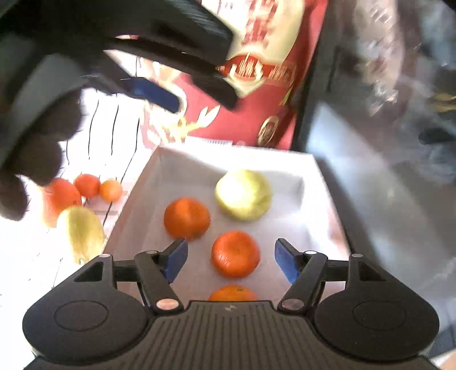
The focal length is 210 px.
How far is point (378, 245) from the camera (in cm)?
15.3
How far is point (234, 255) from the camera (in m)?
0.182
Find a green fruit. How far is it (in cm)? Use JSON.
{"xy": [242, 191], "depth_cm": 21.7}
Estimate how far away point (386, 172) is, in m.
0.149
